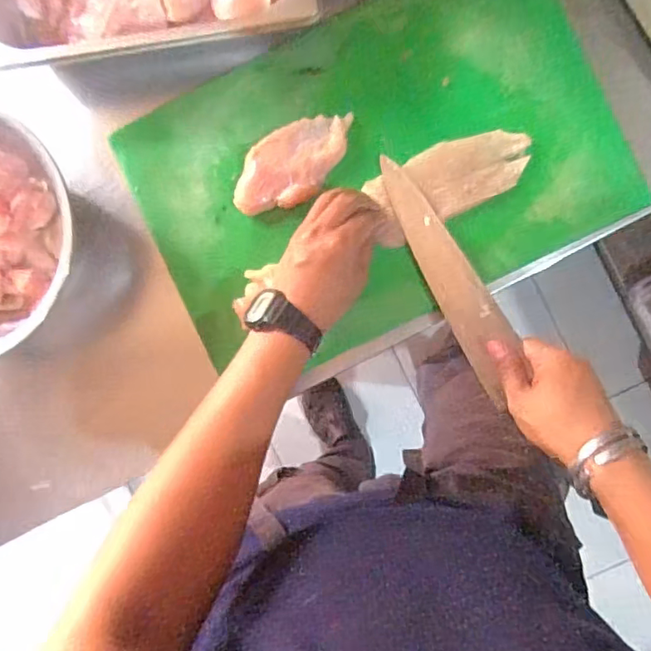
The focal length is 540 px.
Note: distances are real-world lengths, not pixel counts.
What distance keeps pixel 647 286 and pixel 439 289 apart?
0.87 meters

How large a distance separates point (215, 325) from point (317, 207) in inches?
6.23

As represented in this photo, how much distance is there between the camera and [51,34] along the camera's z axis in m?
0.56

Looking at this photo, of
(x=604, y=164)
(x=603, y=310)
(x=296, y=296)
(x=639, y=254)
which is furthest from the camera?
(x=603, y=310)

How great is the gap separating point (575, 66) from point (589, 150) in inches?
3.13

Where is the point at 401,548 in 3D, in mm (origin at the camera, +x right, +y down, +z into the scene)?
(63, 185, 450)

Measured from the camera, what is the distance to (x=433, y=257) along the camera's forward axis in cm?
51.6

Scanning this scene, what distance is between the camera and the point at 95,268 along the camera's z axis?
57.4 cm

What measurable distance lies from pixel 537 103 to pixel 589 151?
0.07 meters

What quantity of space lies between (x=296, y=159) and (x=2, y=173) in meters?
0.29

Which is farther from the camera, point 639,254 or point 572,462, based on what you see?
point 639,254

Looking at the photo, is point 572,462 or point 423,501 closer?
point 572,462

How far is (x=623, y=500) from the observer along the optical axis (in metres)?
0.41

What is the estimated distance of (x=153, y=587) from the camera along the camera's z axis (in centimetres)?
32.8

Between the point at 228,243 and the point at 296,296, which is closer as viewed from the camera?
the point at 296,296

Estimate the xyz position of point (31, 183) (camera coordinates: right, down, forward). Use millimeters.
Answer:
(-293, -141, 542)

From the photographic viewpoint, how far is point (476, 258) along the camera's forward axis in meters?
0.51

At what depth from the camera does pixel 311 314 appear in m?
0.47

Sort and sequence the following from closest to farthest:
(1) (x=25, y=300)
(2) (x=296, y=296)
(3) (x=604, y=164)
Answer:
1. (2) (x=296, y=296)
2. (3) (x=604, y=164)
3. (1) (x=25, y=300)

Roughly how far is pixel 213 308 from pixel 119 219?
14.8 centimetres

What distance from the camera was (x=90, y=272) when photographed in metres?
0.57

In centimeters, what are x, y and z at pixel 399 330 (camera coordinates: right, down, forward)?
(7.3, 0.4, 53.2)

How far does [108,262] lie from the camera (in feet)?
1.90
